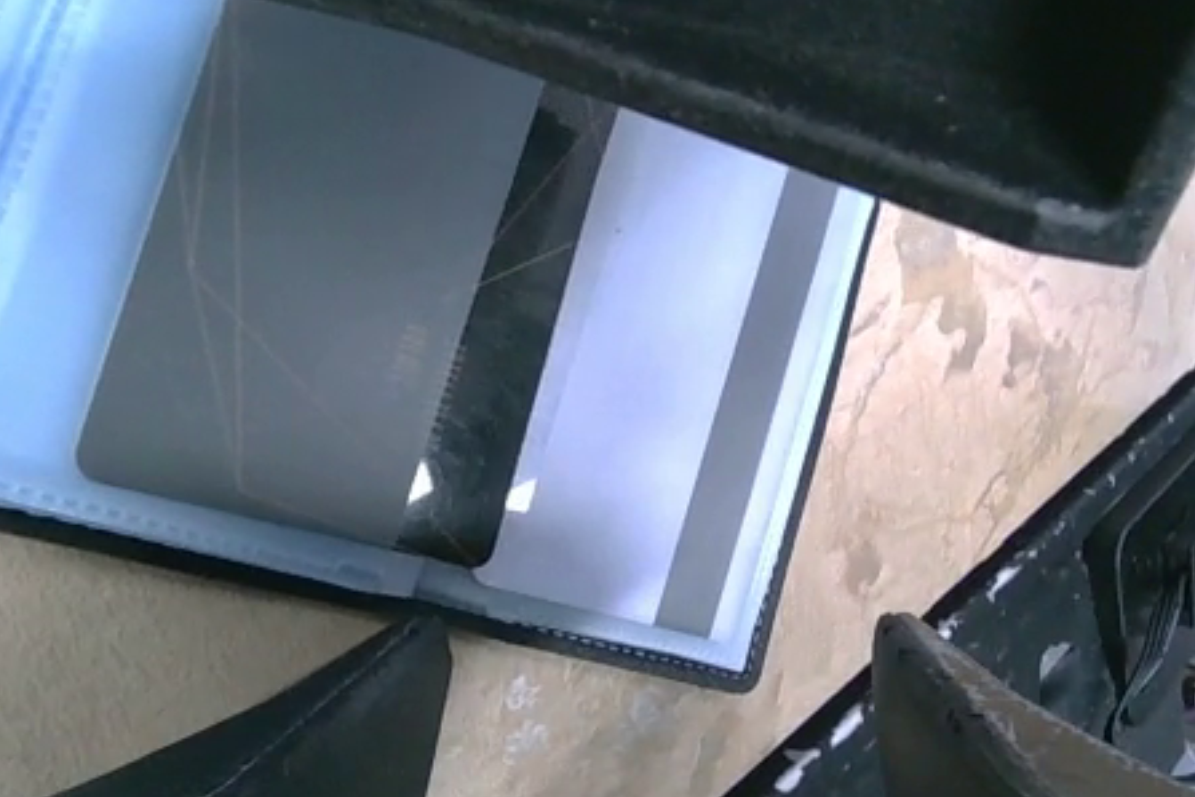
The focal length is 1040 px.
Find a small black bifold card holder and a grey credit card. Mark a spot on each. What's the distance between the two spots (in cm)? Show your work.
Small black bifold card holder: at (255, 292), depth: about 11.8 cm
Grey credit card: at (338, 319), depth: about 12.5 cm
Offset in the image plane: about 0.7 cm
Depth offset = 12.5 - 11.8 = 0.7 cm
Total distance = sqrt(offset in the image plane^2 + depth offset^2) = sqrt(0.7^2 + 0.7^2) = 1.0 cm
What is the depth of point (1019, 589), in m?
0.279
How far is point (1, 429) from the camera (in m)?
0.103
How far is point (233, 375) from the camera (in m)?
0.117
